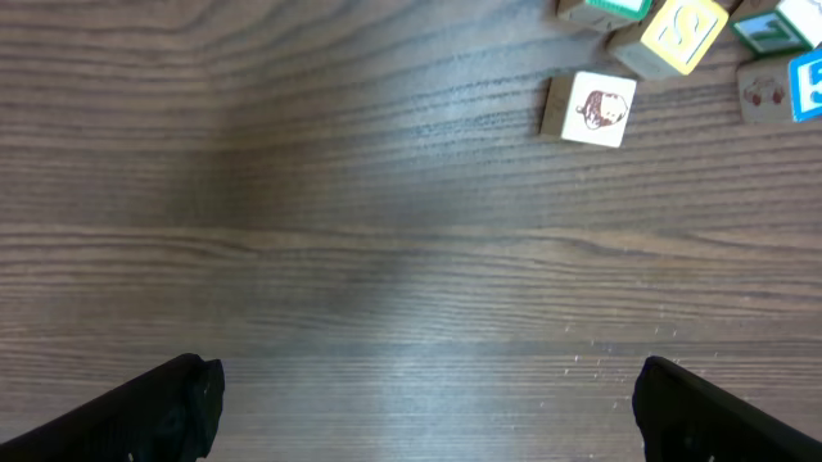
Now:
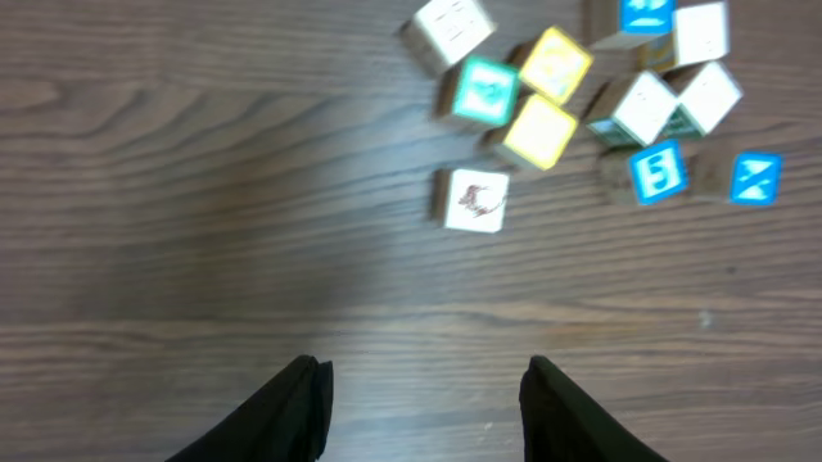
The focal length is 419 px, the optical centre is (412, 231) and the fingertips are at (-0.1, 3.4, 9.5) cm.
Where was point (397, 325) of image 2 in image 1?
[492, 247]
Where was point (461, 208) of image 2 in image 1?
[579, 118]
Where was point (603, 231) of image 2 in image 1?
[729, 156]
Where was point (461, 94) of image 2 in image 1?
out of view
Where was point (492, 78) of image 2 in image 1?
out of view
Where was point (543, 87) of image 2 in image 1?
out of view
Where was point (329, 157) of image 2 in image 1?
[433, 59]
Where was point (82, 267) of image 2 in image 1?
[181, 172]
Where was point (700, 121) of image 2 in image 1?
out of view
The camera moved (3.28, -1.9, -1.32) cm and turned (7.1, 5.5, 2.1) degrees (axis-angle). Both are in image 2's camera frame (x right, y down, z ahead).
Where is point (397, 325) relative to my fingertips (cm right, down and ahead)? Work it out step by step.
Match in image 1: (492, 247)
Lens distortion: small
Corrected for the turn = (492, 247) rotated by (-7.1, -5.5, -2.1) degrees = (453, 297)
Parallax in x = 453 − 397 = 56 px
Pixels from centre = 453 − 412 = 41 px
Depth = (focal length × move right − pixels from centre × move ahead) ÷ parallax = (419 × 3.28 − 41 × (-1.32)) ÷ 56 = (1374.32 − (-54.12)) ÷ 56 = 1428.44 ÷ 56 = 25.5 cm
Right of the camera = (x − centre x) × depth ÷ focal length = (397 − 412) × 25.5 ÷ 419 = -0.9 cm
Down from the camera = (y − centre y) × depth ÷ focal length = (325 − 231) × 25.5 ÷ 419 = 5.7 cm
Offset = (right, down, depth) − fingertips = (-0.9, 5.7, 25.5) − (-0.1, 3.4, 9.5) = (-0.8, 2.3, 16.0) cm
Would closing now pinch that exact spot? no
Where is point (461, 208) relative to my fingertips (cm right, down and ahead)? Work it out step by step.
Match in image 1: (579, 118)
Lens distortion: small
Corrected for the turn = (579, 118) rotated by (-7.1, -5.5, -2.1) degrees = (527, 170)
Parallax in x = 527 − 461 = 66 px
Pixels from centre = 527 − 412 = 115 px
Depth = (focal length × move right − pixels from centre × move ahead) ÷ parallax = (419 × 3.28 − 115 × (-1.32)) ÷ 66 = (1374.32 − (-151.8)) ÷ 66 = 1526.12 ÷ 66 = 23.1 cm
Right of the camera = (x − centre x) × depth ÷ focal length = (461 − 412) × 23.1 ÷ 419 = 2.7 cm
Down from the camera = (y − centre y) × depth ÷ focal length = (208 − 231) × 23.1 ÷ 419 = -1.3 cm
Offset = (right, down, depth) − fingertips = (2.7, -1.3, 23.1) − (-0.1, 3.4, 9.5) = (2.8, -4.7, 13.6) cm
Would closing now pinch that exact spot? no
